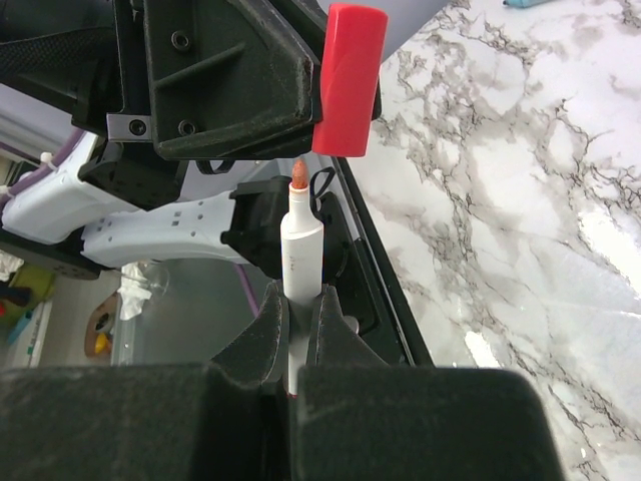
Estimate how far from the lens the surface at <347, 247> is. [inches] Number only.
18.0

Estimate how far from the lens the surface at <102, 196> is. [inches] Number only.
11.8

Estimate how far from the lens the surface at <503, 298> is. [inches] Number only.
13.1

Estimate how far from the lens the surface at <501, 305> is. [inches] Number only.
13.0

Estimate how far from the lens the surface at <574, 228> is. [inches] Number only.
12.4

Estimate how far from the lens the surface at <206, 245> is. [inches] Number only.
14.9

